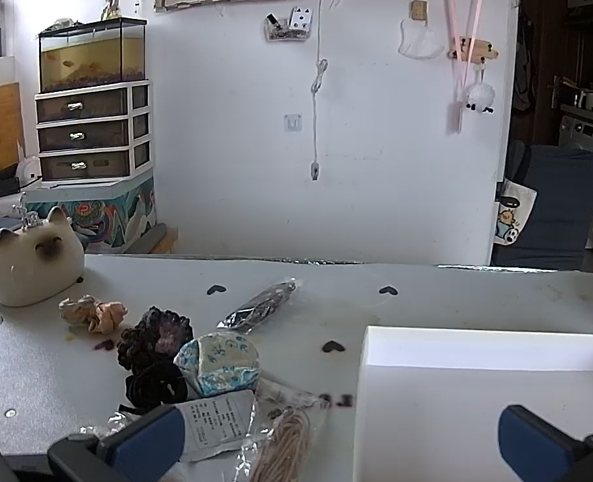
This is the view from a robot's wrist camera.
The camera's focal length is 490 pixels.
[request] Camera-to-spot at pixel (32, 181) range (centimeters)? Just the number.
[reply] 145
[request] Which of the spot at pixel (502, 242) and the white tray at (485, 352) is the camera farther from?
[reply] spot at pixel (502, 242)
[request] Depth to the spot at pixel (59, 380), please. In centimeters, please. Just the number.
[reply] 51
